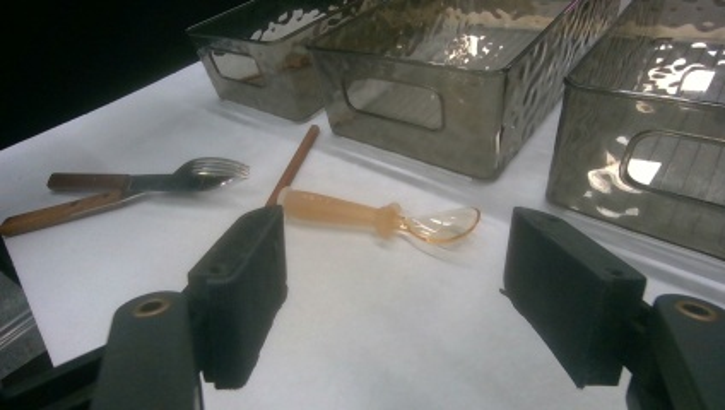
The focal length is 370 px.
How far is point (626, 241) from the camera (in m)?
0.19
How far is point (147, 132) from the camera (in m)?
0.39
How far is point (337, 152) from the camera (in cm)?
30.2
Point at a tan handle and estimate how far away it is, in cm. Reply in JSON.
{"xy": [310, 207], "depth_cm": 24.3}
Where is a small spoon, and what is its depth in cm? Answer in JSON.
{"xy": [438, 228], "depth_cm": 22.4}
